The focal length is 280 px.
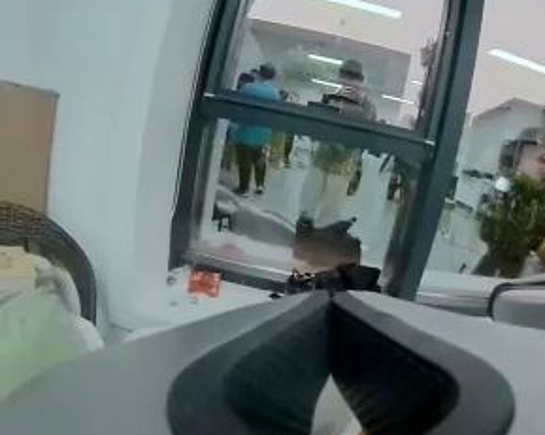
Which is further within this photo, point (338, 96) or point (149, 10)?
point (338, 96)

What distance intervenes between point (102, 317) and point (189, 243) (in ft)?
1.444

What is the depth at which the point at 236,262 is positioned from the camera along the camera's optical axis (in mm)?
1220

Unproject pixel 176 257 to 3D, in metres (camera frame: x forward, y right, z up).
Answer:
(1.164, -0.384, -0.163)

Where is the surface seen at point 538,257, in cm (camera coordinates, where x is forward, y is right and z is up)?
(104.7, 127.2, -26.5)

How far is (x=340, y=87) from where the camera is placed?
92.7 centimetres

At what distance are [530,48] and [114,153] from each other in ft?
5.202

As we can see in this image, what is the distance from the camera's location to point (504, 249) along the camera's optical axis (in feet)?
3.477

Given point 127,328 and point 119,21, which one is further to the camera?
point 127,328

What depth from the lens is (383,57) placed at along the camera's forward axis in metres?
0.866

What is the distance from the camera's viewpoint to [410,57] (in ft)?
2.778

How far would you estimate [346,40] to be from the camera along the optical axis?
87.0 cm

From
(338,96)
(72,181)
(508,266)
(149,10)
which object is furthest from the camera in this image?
(508,266)

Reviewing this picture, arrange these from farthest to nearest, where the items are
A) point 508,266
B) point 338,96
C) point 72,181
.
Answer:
point 508,266, point 338,96, point 72,181

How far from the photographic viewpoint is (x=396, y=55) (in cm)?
85.4

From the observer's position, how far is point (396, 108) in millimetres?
914

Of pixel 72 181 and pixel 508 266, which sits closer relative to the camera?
pixel 72 181

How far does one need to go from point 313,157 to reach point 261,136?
0.733 ft

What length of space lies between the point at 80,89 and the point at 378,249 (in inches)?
47.95

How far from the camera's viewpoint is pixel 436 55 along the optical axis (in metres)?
0.818

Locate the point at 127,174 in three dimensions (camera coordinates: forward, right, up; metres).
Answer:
(0.782, -0.412, 0.109)

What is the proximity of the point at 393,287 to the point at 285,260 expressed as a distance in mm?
467

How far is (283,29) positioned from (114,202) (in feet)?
2.674
